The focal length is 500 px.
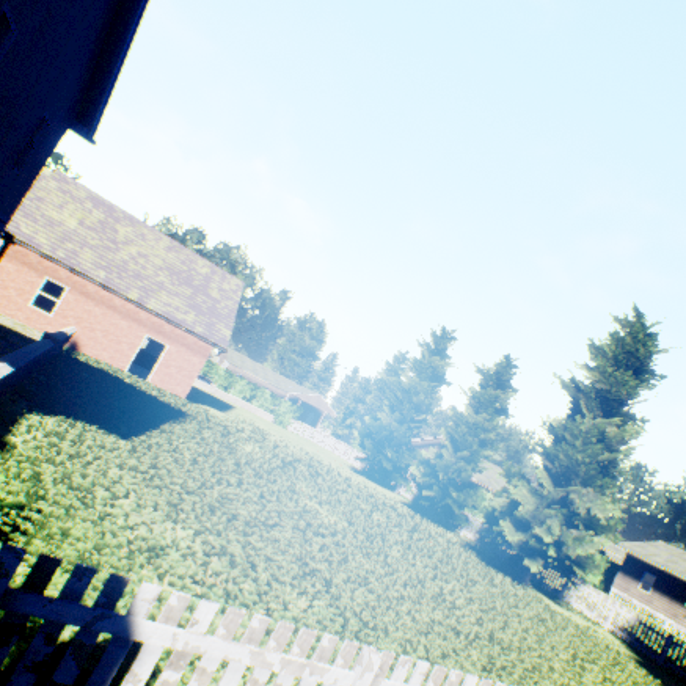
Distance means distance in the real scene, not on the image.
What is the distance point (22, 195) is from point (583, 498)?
2321cm

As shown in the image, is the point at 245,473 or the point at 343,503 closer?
the point at 245,473

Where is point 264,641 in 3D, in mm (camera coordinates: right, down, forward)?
(-895, 3502, 5724)

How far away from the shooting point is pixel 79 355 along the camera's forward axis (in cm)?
2286

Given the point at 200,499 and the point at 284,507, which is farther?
the point at 284,507

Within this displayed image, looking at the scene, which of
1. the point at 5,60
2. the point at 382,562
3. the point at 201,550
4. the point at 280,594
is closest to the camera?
the point at 280,594

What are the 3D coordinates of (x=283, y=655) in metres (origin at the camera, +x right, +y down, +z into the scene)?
(-0.39, 2.14, 3.32)

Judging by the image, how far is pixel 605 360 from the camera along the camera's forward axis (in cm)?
2090

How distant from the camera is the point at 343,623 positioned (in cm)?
728

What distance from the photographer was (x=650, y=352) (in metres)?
21.4

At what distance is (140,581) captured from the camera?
589 cm

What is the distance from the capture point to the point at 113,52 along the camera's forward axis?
14.7 m

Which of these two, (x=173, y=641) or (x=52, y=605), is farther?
(x=173, y=641)

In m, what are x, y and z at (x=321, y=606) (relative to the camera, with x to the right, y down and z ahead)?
(-0.32, 4.18, 7.70)

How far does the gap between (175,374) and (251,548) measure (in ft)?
65.3

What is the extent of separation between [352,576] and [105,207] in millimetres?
26640

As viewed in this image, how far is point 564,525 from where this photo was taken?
20.9 metres

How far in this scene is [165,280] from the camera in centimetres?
2857

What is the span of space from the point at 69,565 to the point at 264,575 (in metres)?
3.24

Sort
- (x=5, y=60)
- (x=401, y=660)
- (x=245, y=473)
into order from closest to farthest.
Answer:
(x=401, y=660)
(x=5, y=60)
(x=245, y=473)

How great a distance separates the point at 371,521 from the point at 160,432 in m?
7.61

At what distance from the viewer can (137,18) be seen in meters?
14.0

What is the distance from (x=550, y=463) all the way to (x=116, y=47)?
21.8 metres
